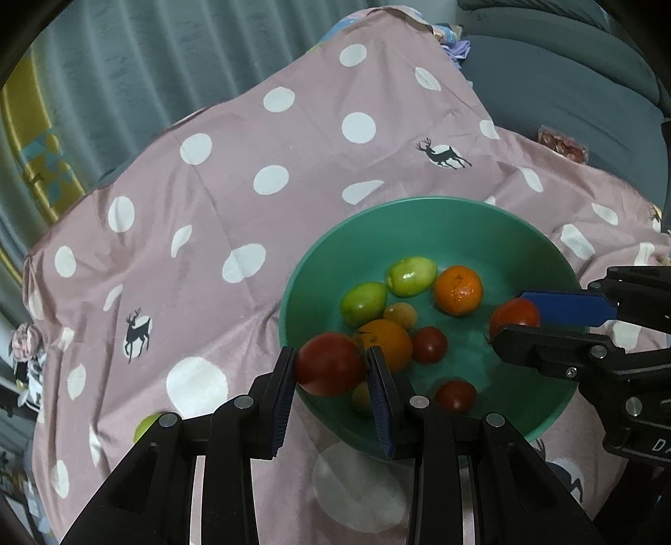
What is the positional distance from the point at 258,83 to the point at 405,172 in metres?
0.778

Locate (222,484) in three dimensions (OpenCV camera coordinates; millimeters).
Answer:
(-26, 47, 44)

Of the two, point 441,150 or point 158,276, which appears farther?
point 441,150

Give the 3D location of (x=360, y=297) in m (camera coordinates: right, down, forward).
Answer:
(0.022, 0.010, 0.215)

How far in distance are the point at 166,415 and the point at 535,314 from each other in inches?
6.06

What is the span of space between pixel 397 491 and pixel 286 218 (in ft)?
1.171

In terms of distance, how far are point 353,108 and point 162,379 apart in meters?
0.546

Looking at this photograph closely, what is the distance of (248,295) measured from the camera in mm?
287

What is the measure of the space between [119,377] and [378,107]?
636 millimetres

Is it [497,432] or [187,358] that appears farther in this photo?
[187,358]

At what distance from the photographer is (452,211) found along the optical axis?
0.670 ft

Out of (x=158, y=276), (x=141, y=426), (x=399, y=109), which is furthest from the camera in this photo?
(x=399, y=109)

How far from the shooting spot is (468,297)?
187mm

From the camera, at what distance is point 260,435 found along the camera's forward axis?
2.66 inches

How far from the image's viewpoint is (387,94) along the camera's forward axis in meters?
0.404

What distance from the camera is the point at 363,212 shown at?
0.214 m

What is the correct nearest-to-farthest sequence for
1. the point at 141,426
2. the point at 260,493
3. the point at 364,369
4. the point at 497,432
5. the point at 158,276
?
the point at 497,432, the point at 364,369, the point at 260,493, the point at 141,426, the point at 158,276

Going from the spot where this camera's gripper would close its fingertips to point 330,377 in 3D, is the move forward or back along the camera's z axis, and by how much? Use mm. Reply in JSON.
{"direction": "back", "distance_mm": 32}

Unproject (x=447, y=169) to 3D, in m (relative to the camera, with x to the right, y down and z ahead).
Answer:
(0.199, -0.203, 0.386)

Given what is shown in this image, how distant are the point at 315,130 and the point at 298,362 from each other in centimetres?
47.8

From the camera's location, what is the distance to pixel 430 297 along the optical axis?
223 millimetres

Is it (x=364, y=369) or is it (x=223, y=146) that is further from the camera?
(x=223, y=146)

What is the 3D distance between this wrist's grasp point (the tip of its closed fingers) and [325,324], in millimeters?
80

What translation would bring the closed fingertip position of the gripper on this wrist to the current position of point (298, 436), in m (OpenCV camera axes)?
(-0.024, 0.069, 0.025)

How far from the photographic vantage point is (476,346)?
0.607 feet

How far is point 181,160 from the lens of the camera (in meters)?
0.402

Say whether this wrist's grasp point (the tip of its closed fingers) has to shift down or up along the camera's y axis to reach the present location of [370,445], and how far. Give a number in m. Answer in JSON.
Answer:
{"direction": "down", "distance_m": 0.039}
